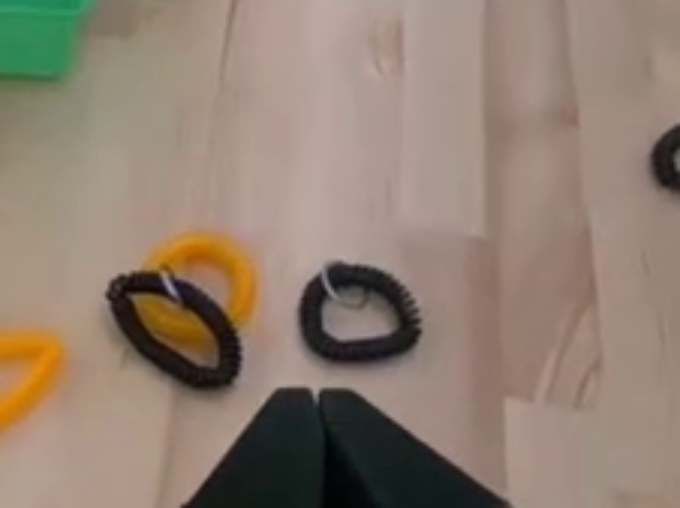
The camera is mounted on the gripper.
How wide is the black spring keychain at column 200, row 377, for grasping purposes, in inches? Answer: about 1.4 in
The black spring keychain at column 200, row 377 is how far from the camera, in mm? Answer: about 391 mm
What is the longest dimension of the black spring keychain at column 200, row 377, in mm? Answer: about 64 mm
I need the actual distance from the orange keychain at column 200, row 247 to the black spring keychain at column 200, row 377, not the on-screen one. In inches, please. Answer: about 2.4 in
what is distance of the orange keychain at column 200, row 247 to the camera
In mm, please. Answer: about 424 mm
